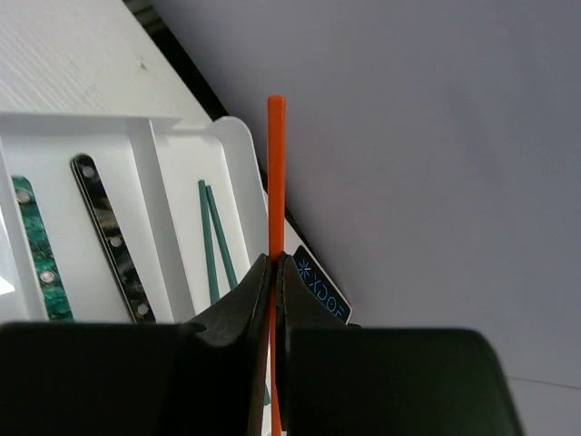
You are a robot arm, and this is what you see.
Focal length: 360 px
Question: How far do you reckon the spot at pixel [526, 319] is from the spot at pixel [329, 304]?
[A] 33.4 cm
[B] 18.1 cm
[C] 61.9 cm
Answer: [B]

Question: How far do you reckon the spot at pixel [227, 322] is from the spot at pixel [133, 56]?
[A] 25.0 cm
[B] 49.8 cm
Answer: [A]

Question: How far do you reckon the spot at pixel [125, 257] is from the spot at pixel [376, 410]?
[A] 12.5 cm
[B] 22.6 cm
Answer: [B]

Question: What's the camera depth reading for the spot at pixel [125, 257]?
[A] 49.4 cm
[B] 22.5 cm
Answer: [B]

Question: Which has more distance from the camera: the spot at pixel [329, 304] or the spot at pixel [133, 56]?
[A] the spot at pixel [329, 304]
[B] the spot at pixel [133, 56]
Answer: [A]

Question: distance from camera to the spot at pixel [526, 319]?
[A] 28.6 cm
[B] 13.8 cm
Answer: [A]

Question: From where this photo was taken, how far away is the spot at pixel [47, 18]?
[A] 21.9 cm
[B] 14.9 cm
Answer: [A]

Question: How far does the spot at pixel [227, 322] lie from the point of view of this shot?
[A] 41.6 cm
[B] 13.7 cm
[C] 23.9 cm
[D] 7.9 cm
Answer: [D]

